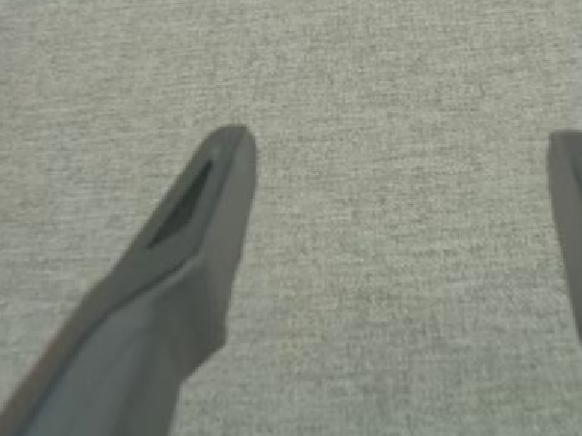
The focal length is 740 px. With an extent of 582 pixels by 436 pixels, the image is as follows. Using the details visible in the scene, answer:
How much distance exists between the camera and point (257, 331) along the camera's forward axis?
0.502ft

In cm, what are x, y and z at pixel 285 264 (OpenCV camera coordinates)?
(-0.1, 0.9, 15.9)

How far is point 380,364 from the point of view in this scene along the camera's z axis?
145mm

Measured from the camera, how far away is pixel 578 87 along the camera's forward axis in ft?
0.560

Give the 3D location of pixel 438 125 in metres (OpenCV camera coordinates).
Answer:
(0.035, -0.022, 0.172)

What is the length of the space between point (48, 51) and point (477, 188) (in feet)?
0.413

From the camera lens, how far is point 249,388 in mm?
148

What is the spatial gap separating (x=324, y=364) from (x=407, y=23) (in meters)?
0.095

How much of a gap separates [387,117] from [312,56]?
30 mm

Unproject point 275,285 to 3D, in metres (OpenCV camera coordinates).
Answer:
(-0.003, 0.013, 0.158)

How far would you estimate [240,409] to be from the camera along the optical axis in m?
0.146

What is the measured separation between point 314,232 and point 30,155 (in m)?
0.076

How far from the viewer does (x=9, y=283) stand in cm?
17.0

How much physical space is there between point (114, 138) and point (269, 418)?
3.17 inches

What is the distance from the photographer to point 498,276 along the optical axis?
149 mm

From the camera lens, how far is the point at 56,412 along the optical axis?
0.070 meters

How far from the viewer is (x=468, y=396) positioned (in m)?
0.139
